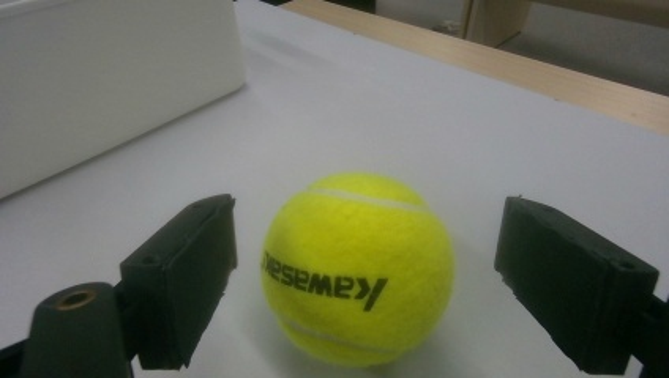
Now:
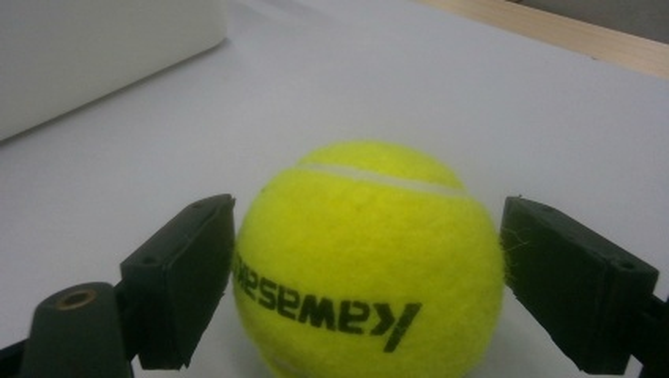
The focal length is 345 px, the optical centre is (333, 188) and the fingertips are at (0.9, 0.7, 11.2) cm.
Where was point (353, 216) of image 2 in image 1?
[343, 222]
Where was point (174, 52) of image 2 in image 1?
[201, 97]
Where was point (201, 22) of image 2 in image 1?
[225, 72]
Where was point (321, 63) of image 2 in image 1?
[327, 105]
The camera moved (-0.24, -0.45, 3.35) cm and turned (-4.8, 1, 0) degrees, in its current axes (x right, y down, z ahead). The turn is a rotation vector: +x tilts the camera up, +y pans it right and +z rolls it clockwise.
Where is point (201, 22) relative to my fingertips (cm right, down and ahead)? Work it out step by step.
In image 1: (225, 72)
Lens distortion: small
With the camera's turn undone = (225, 72) rotated by (4.8, -1, 0) degrees = (215, 38)
Shift in y = 38 - 22 = 16 px
Pixels from centre = 38 - 188 = -150 px
Depth = (focal length * move down - pixels from centre * move ahead) / shift = (345 * (-0.45) - (-150) * 3.35) / 16 = (-155.25 - (-502.5)) / 16 = 347.25 / 16 = 21.7 cm
Right of the camera: about -8.4 cm
Down from the camera: about -10.6 cm
From the fingertips = (right, down, depth) - fingertips = (-8.4, -10.6, 21.7) - (0.9, 0.7, 11.2) = (-9.3, -11.3, 10.5) cm
Would closing now pinch that exact spot? no
